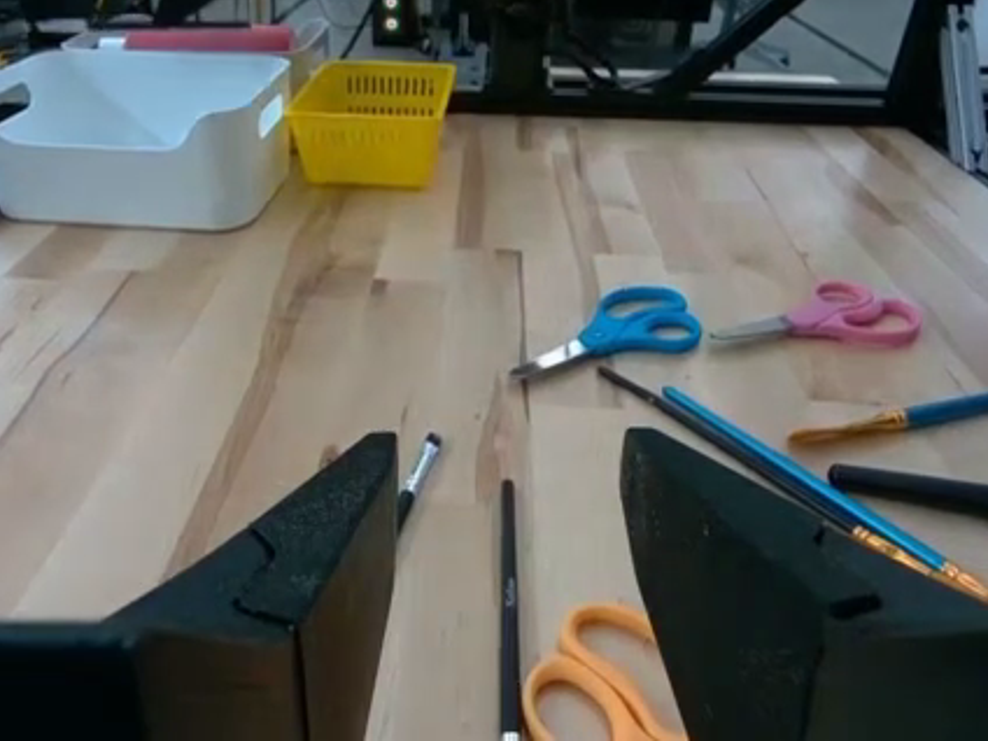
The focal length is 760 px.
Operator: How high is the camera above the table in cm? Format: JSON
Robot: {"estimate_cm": 22.1}
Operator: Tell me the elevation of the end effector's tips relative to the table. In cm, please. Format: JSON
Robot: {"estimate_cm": 14.5}
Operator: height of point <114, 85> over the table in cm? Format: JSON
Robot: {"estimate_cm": 5.7}
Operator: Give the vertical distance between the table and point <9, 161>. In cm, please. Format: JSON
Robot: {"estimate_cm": 4.4}
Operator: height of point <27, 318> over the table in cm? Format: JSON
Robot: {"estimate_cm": 0.0}
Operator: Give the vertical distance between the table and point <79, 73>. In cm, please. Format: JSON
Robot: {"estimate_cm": 6.6}
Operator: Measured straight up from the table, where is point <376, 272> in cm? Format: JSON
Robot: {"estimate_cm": 0.0}
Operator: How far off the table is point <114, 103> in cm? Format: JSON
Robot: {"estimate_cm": 4.3}
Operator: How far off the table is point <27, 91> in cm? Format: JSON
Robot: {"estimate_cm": 6.4}
